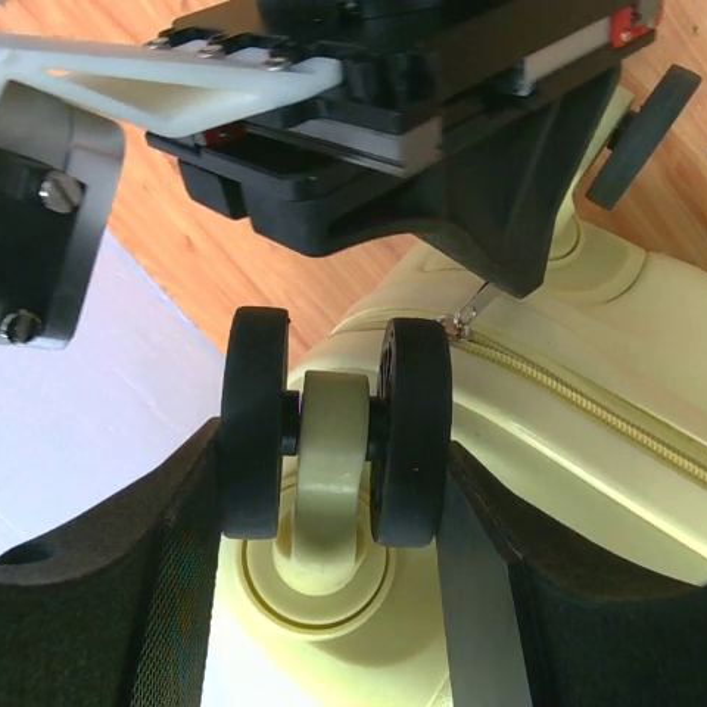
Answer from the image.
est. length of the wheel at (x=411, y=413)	0.05 meters
